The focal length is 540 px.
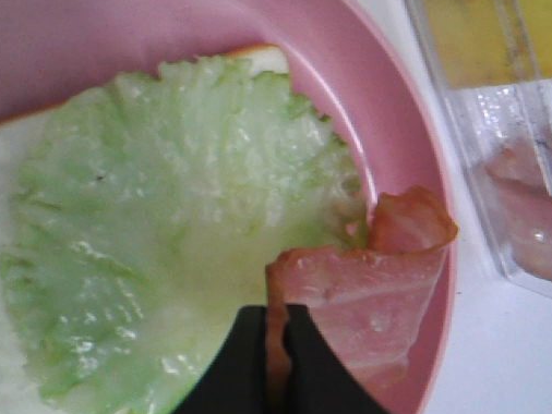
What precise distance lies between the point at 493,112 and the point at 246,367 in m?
0.16

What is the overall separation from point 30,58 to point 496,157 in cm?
17.5

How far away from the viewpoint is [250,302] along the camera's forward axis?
165mm

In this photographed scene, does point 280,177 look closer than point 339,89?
Yes

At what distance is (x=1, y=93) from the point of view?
0.490ft

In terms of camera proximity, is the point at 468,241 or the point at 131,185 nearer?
the point at 131,185

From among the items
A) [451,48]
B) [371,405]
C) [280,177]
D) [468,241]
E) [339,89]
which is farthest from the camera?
[468,241]

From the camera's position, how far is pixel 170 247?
151mm

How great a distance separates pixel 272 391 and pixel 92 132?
3.24 inches

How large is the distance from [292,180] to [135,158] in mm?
50

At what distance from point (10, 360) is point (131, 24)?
101 mm

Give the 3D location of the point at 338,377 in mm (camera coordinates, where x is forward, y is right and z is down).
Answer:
(87, 10, 27)

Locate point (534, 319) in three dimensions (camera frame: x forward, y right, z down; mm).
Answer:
(265, 125, 55)

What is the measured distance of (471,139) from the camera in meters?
0.23

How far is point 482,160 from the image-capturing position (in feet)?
0.76

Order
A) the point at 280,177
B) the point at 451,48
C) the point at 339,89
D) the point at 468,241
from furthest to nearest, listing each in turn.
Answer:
the point at 468,241
the point at 451,48
the point at 339,89
the point at 280,177

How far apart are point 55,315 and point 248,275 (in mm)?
55

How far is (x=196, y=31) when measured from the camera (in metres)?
0.17

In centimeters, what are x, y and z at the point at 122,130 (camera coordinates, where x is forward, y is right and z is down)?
(14.3, -4.1, -2.0)

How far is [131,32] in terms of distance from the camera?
0.16 meters

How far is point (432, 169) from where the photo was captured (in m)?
0.19

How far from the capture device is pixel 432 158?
19.0cm

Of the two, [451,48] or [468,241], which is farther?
[468,241]
